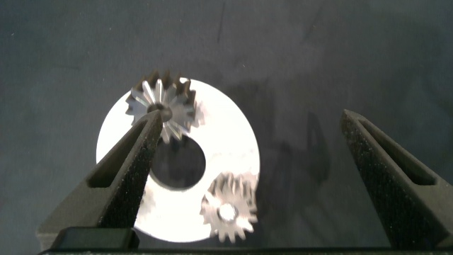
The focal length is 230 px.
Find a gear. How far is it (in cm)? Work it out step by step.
Pixel: (163, 94)
Edges: (134, 87), (194, 120)
Size in the image = √((194 − 134)² + (120 − 87)²) = 68 px
True size ≈ 4.2 cm
Distance from the camera = focal length × true size ÷ size in the image = 230 × 4.2 ÷ 68 = 14.2 cm
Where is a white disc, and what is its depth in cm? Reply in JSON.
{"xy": [168, 219], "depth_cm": 19.5}
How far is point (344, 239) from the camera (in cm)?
19.8
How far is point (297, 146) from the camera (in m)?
0.192
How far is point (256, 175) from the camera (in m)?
0.189
